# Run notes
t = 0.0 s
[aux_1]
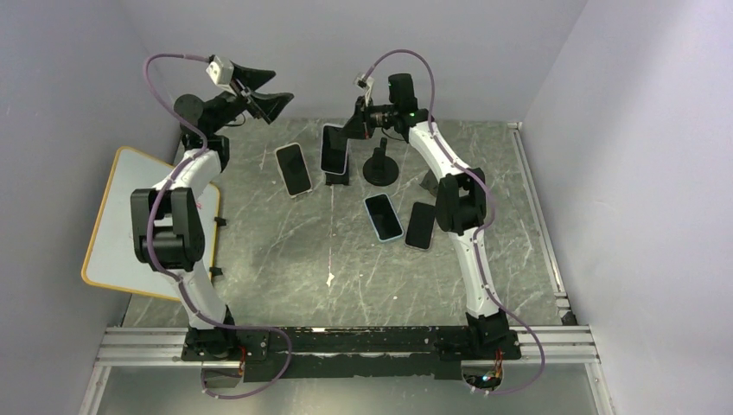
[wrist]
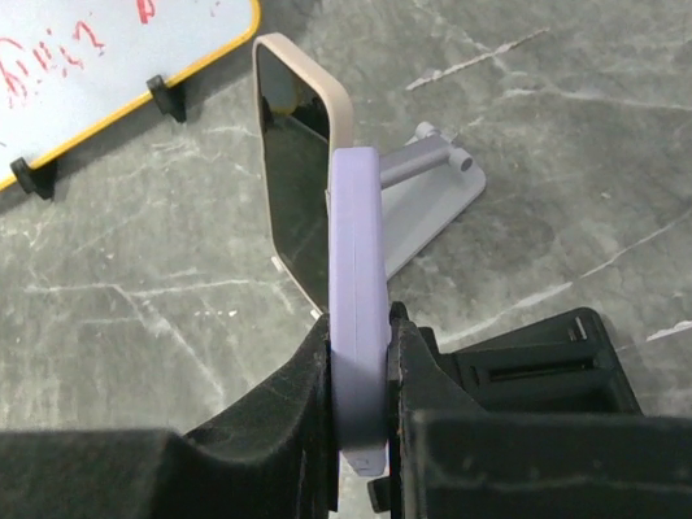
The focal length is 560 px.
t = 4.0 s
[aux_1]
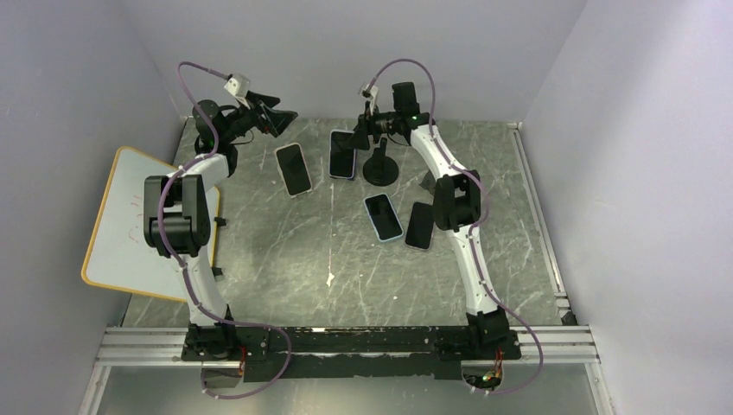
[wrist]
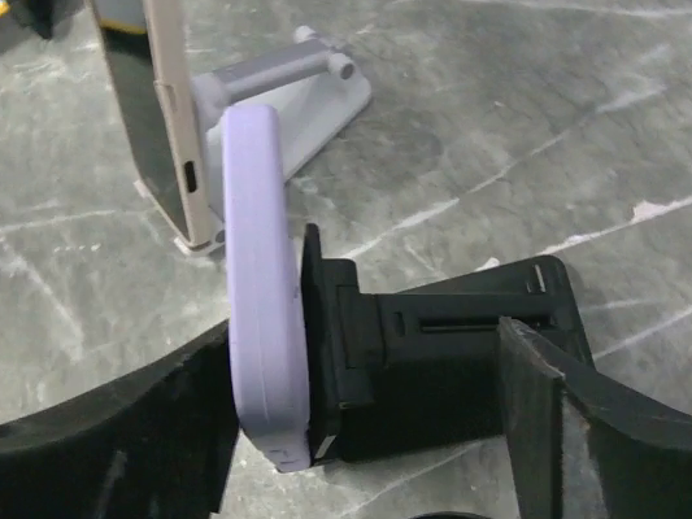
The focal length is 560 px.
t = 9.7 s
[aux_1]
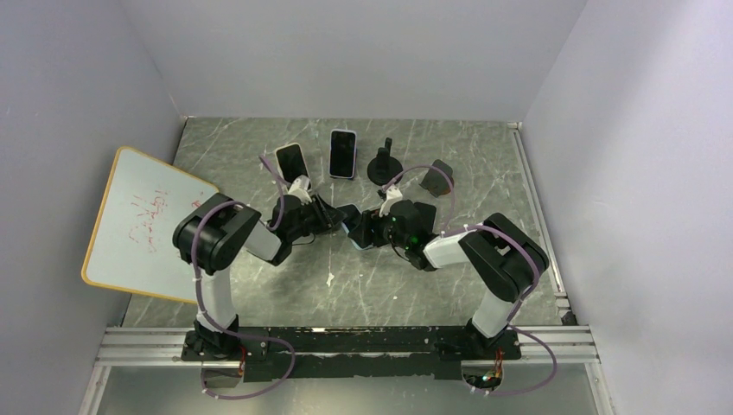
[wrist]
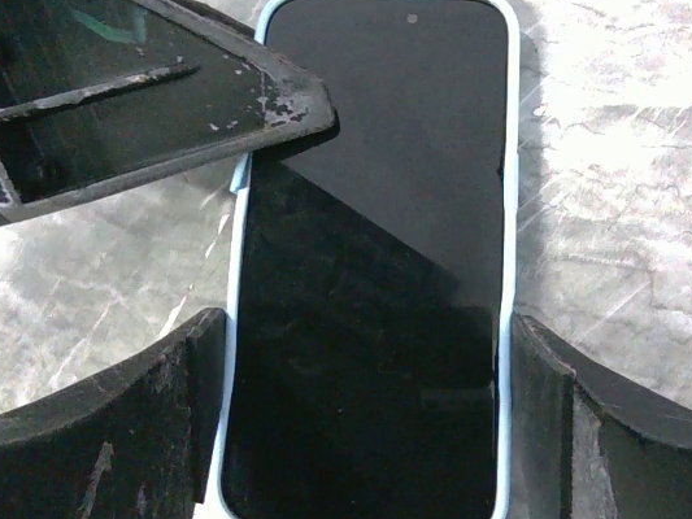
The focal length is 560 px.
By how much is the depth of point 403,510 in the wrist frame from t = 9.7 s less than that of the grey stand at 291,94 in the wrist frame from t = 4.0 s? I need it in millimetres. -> 170
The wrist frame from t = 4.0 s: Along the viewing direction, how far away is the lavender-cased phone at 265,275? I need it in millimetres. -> 109
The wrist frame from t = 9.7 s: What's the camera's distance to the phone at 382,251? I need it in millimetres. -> 147
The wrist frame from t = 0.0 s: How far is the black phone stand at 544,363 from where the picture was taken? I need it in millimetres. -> 248
